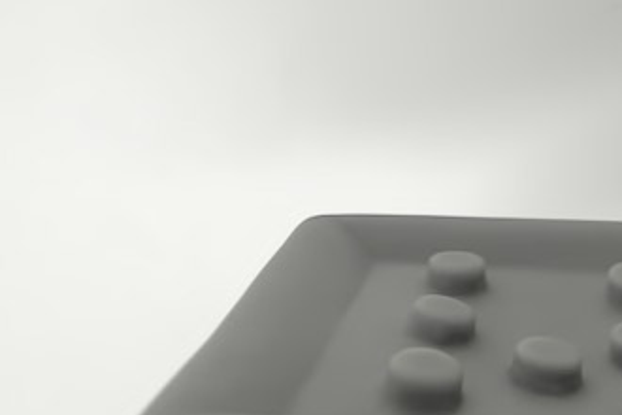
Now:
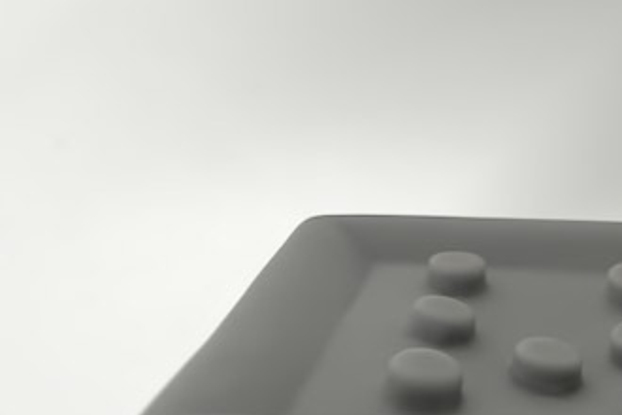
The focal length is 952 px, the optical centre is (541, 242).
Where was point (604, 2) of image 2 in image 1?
[489, 157]
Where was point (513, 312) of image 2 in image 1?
moved
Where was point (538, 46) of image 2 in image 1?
[426, 182]
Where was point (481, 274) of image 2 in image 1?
moved
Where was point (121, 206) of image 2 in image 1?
[27, 248]
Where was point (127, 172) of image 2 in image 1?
[38, 220]
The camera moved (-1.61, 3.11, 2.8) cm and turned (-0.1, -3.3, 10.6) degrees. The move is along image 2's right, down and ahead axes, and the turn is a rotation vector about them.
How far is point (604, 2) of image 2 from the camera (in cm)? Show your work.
Match in image 1: (489, 157)
Lens distortion: small
Corrected for the turn = (489, 157) rotated by (0.1, 3.3, -10.6) degrees = (529, 161)
Parallax in y = 161 - 2 = 159 px
Pixels from centre = 161 - 242 = -81 px
Depth = (focal length * move down - pixels from centre * move ahead) / parallax = (952 * 3.11 - (-81) * 2.8) / 159 = (2960.72 - (-226.8)) / 159 = 3187.52 / 159 = 20.0 cm
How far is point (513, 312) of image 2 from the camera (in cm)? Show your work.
Match in image 1: it moved, so can't triangulate
Estimated depth ≈ 9.2 cm
